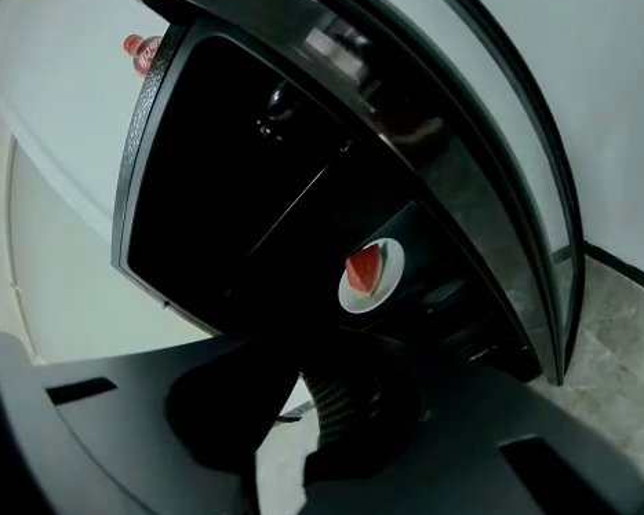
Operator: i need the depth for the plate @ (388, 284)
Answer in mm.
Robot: 342 mm
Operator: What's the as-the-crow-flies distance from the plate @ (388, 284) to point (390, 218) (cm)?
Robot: 21.5 cm
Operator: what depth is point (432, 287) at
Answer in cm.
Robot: 64.4 cm
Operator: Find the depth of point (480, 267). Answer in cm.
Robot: 18.9 cm
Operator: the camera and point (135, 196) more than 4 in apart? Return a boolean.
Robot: true
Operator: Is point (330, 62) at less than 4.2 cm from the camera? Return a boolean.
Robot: false
